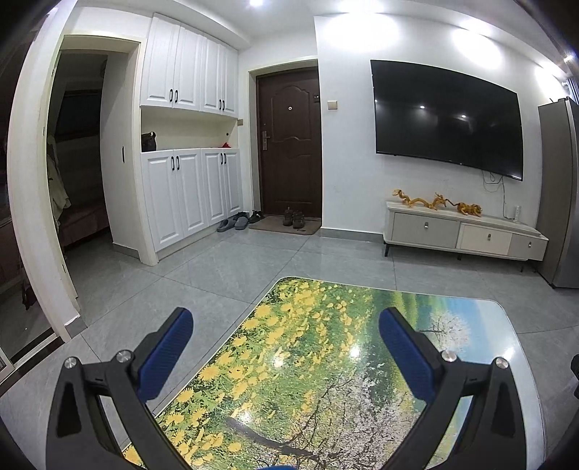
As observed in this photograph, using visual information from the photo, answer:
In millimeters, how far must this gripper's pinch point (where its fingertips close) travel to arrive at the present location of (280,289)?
387

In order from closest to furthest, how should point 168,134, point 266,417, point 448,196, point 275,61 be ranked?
point 266,417, point 448,196, point 168,134, point 275,61

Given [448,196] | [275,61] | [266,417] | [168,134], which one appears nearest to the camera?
[266,417]

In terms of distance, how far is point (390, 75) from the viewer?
1319 mm

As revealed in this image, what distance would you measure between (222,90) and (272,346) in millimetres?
2707

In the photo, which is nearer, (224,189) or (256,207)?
(224,189)

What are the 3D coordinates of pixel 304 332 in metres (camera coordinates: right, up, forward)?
(0.032, -0.159, 0.374)

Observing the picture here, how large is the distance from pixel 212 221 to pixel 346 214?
1.412 meters

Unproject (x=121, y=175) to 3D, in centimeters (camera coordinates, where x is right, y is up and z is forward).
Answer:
(-141.9, 58.6, 145.3)

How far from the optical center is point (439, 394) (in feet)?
0.151

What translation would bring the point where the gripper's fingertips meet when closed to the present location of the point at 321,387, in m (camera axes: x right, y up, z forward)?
(0.049, -0.167, 0.133)

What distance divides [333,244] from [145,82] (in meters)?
2.221

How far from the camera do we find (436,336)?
12.39 inches

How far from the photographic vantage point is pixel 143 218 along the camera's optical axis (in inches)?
59.49

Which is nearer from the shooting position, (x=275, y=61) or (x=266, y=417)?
(x=266, y=417)

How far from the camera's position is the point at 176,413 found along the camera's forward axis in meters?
0.208

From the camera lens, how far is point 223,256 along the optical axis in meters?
1.835

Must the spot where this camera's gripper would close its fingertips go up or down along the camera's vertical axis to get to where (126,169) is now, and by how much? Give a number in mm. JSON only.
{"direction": "up", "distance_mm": 639}

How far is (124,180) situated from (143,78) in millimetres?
888

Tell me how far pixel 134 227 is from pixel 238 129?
1.759 metres

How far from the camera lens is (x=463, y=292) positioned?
1.127 meters

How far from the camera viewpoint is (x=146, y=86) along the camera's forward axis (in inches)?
46.78

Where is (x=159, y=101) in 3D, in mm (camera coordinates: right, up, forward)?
(-1083, 1205, 1366)

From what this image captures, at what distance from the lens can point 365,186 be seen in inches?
72.90

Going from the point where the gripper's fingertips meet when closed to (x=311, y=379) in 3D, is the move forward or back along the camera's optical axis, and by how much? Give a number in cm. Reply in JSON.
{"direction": "forward", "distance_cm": 14.7}

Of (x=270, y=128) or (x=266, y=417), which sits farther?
(x=270, y=128)

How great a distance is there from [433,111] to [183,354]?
2.371 metres
